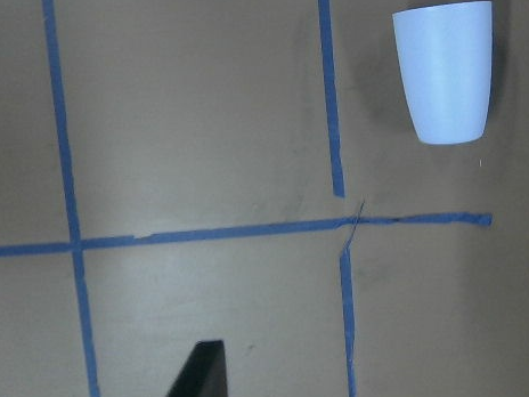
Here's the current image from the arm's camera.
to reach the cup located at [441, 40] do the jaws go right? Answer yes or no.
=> Yes
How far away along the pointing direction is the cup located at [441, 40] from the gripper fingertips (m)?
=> 0.259 m
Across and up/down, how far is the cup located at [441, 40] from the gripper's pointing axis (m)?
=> Right 0.060 m and up 0.122 m
